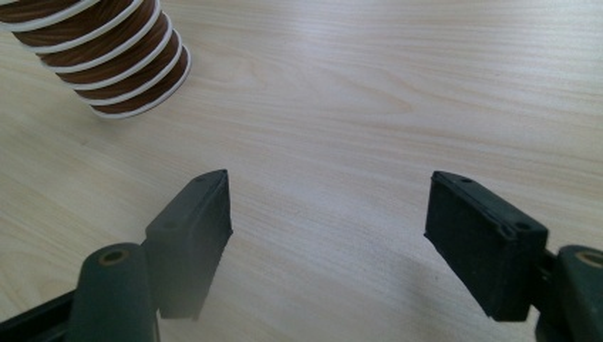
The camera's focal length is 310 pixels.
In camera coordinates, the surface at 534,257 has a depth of 0.068 m.
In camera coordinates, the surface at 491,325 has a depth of 0.115 m.
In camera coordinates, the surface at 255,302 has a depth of 0.137 m.
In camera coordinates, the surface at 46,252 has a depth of 0.175 m.
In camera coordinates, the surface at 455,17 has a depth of 0.211 m.
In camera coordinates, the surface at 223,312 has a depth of 0.137 m.
